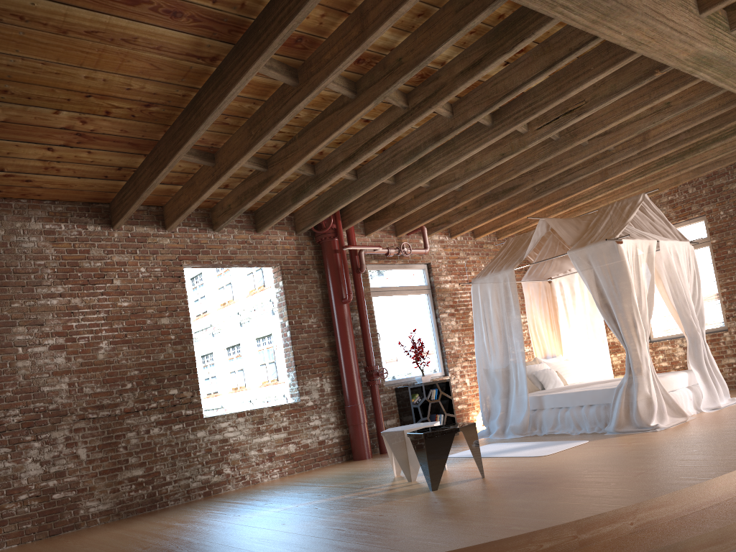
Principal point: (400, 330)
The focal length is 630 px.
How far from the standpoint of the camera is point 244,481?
7.47 metres

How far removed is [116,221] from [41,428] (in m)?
2.26

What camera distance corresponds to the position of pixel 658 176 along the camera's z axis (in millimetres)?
9477

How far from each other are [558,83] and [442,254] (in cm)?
448

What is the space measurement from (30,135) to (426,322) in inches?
236

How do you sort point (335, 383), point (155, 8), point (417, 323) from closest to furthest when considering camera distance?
point (155, 8) → point (335, 383) → point (417, 323)

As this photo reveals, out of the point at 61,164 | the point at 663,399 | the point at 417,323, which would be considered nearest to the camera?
the point at 61,164

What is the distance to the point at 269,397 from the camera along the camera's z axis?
3032cm

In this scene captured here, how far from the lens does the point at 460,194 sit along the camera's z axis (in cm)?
856

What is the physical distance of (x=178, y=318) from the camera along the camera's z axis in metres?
7.27

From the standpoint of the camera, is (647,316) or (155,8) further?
(647,316)

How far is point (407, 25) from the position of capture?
4.75 m

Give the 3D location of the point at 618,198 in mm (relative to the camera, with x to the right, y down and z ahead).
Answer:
(3441, -2093, 9992)

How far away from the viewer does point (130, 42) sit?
4.32 m

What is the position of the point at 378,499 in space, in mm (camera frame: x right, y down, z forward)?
(-172, 1420, 5347)

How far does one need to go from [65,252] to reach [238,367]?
26.5 metres

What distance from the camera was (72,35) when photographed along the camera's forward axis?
4136mm

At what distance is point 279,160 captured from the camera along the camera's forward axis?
254 inches

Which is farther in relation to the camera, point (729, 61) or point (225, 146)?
point (225, 146)

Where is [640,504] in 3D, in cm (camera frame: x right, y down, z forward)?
(147, 105, 386)

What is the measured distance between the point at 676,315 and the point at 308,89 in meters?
5.69

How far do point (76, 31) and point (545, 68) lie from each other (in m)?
3.56

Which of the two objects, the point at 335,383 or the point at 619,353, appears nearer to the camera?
the point at 335,383
